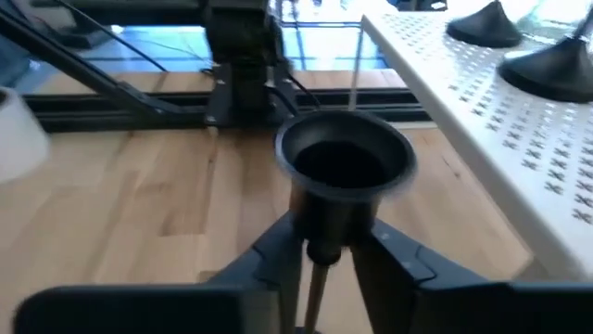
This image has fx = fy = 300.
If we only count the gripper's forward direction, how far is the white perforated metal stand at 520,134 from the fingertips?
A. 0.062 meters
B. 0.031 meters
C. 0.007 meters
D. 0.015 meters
A
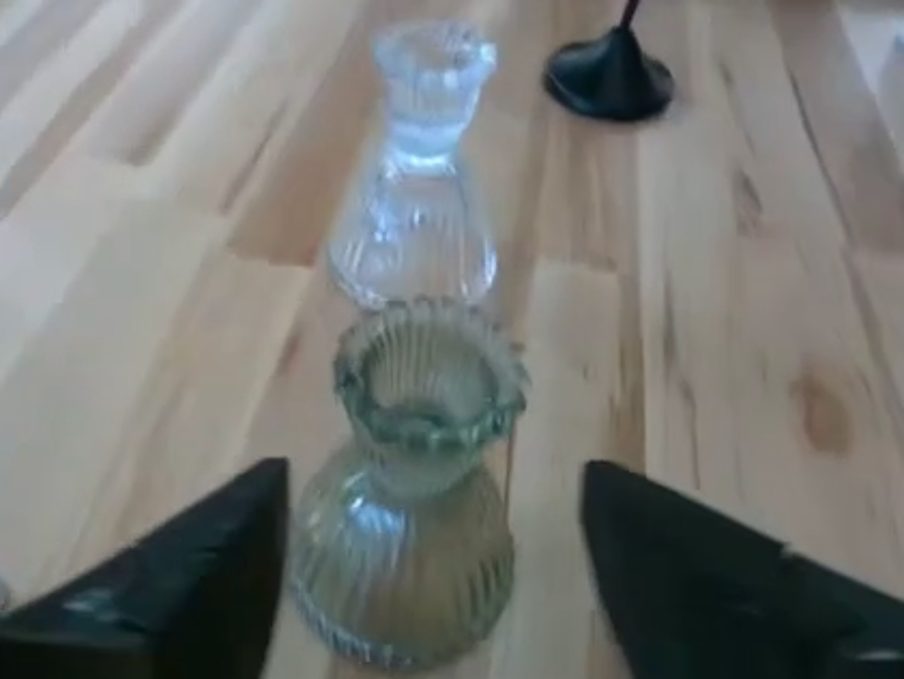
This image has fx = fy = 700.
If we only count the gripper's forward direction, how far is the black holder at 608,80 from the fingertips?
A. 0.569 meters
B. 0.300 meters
B
